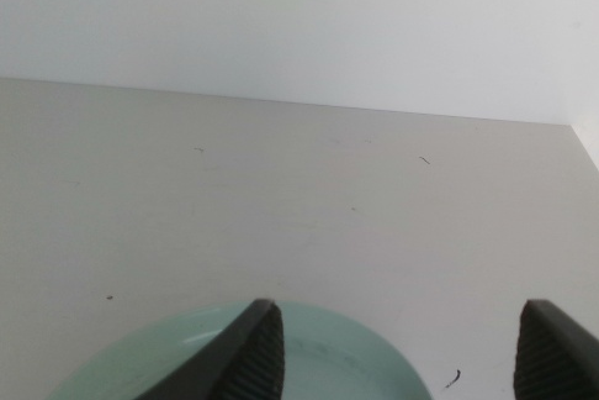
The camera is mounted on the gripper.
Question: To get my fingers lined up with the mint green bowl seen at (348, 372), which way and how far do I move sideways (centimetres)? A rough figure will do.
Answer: Around 2 cm to the left.

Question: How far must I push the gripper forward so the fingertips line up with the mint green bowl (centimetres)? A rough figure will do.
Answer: 15 cm or so.

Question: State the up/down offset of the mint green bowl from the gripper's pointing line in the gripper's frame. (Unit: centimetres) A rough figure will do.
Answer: Go 13 cm down.

